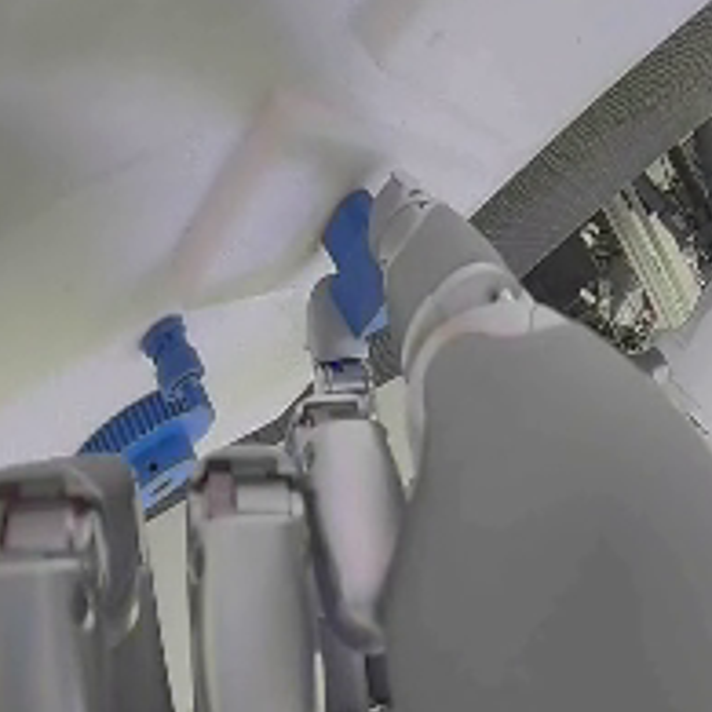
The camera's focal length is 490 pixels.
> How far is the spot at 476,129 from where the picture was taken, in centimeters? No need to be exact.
I'd say 16 centimeters.
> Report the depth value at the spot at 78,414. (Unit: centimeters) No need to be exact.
About 15 centimeters from the camera.
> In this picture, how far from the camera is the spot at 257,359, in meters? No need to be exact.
Looks like 0.23 meters.
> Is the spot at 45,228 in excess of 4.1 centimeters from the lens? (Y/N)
Y.
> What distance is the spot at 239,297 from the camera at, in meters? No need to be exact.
Its depth is about 0.16 meters.
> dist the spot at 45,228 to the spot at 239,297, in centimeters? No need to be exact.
About 8 centimeters apart.
